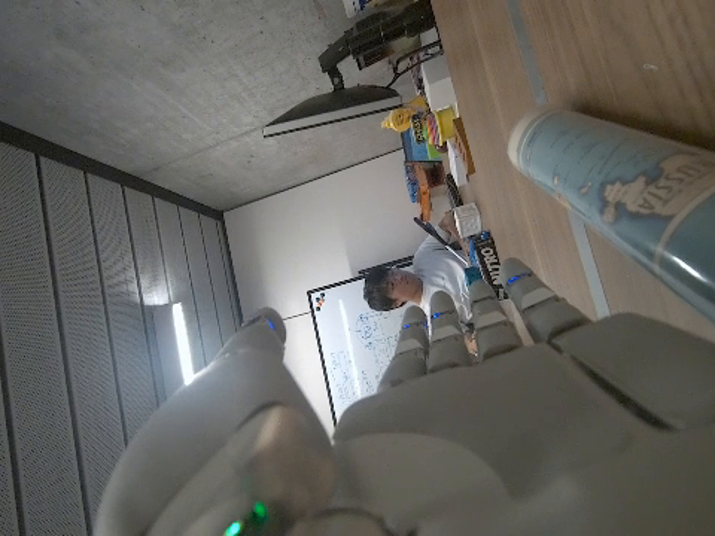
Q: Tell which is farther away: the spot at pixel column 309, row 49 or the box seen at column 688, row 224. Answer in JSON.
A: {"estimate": "spot at pixel column 309, row 49"}
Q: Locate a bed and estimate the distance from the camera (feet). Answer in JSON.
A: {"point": null, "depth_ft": null}
